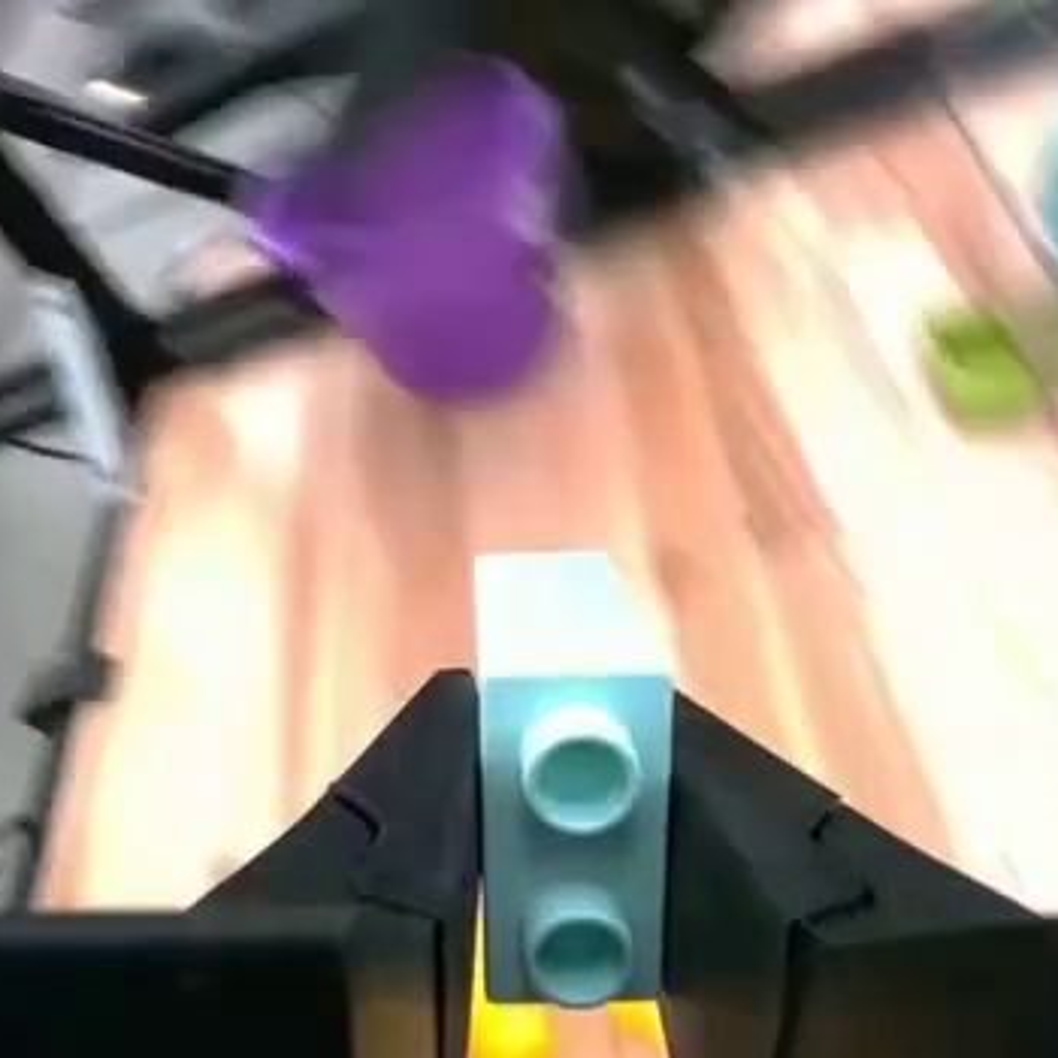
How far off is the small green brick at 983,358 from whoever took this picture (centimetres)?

The depth is 42.6 centimeters.

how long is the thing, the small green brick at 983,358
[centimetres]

6.0 centimeters end to end.

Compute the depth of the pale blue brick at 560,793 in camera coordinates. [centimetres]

About 8.1 centimeters from the camera.

